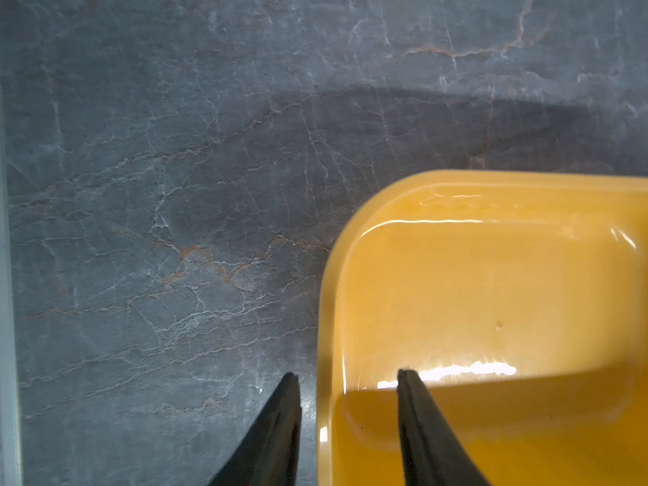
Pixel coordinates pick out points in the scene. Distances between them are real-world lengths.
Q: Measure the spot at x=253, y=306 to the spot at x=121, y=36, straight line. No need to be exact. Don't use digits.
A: one hundred fifty-one millimetres
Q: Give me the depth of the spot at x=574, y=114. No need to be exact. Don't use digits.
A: one hundred sixty-nine millimetres
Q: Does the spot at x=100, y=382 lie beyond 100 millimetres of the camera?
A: yes
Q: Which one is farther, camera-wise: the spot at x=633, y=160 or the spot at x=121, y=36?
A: the spot at x=633, y=160
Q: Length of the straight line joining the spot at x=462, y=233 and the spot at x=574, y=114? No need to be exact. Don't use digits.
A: one hundred twelve millimetres
